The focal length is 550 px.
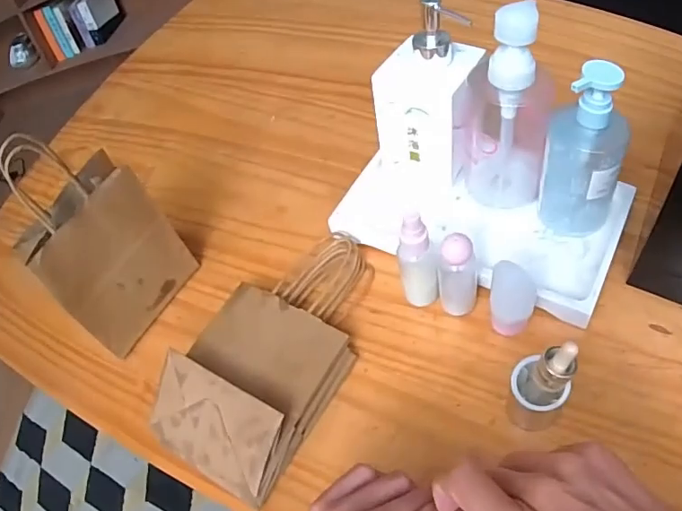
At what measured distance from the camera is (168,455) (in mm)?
452

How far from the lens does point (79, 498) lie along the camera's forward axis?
123.8 centimetres

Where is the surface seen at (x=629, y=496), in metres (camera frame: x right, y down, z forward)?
(0.132, 0.113, 0.213)

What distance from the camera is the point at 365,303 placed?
489mm

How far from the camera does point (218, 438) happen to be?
1.343 ft

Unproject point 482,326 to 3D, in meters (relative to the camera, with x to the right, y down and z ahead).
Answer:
(0.121, 0.061, 0.457)

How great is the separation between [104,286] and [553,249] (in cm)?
40.9

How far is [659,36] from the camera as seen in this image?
0.683 metres

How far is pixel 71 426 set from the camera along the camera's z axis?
1.316 metres

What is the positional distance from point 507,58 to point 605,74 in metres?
0.077

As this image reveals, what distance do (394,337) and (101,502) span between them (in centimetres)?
115.0

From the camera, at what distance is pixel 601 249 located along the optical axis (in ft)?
1.467

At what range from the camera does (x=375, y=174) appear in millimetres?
531

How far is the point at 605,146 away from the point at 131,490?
4.205 ft

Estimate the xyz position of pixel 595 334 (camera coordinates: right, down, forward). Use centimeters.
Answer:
(21.4, 6.4, 42.5)

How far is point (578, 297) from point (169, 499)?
44.07 inches

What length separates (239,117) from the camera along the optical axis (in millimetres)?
685
